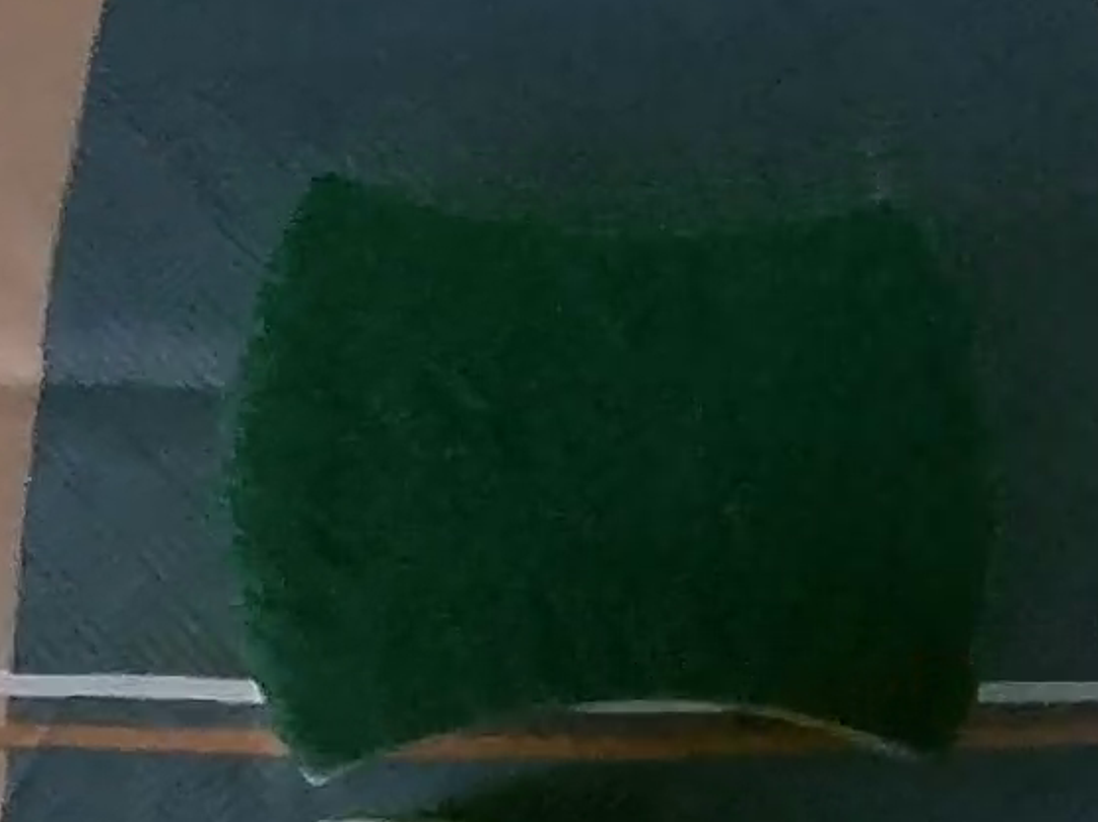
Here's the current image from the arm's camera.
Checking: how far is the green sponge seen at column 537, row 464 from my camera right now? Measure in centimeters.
Somewhere near 14.4cm.
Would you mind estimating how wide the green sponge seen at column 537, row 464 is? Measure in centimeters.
Approximately 5.9cm.
